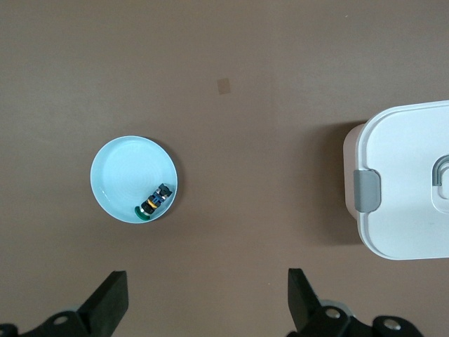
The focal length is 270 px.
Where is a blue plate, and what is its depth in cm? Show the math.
Position in the image: (131, 165)
Endpoints: (90, 179), (177, 179)
Apparent size = 177 - 90 = 87 px
Actual size ≈ 18.3 cm
Depth = focal length * actual size / apparent size = 270 * 18.3 / 87 = 56.8 cm
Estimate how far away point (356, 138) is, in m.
0.420
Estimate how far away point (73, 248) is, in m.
0.613
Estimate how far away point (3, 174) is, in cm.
59.5
